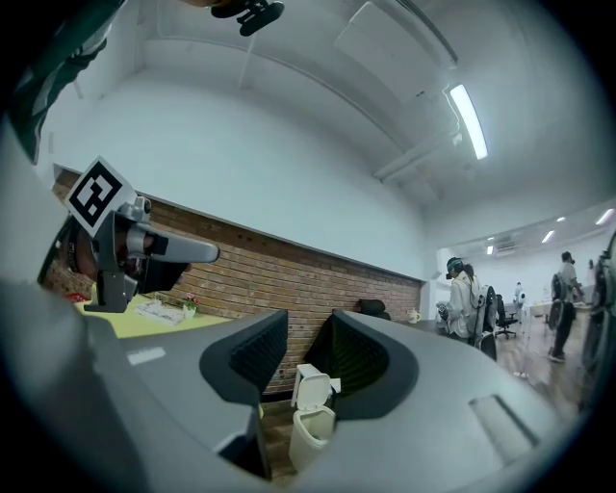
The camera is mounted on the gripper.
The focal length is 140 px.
farther from camera: the point at 377,302 than the point at 253,208? (Y/N) Answer: Y.
From where this photo was taken, how far away is the point at 424,299? Report lengths in metres. A rough figure will do. Leave out the unit. Answer: 2.3
what depth is the point at 321,216 at
Report lengths in metres. A rough figure will do. Leave out the unit. Answer: 1.3
Of the point at 374,238 and the point at 425,217, which has the smaller depth? Answer: point at 374,238
Depth of the point at 258,253 from the viewer? Report lengths in metres. A rough figure will do. Leave out the unit. Answer: 1.1
Between the point at 374,238 and the point at 253,208, how far is it? Report lengths in metres. A rough figure will do. Leave out the unit. Answer: 1.4
